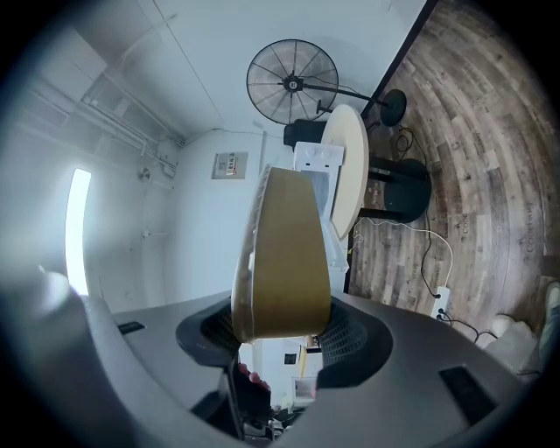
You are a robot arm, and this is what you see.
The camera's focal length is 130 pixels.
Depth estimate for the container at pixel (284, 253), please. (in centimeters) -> 8.5
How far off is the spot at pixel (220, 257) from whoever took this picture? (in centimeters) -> 172.8
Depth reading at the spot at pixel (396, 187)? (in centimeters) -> 96.3
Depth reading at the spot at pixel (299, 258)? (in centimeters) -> 8.5
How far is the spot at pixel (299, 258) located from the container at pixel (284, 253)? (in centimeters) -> 1.1
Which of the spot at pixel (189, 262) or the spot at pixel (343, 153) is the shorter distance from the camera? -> spot at pixel (343, 153)
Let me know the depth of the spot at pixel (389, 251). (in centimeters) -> 107.5
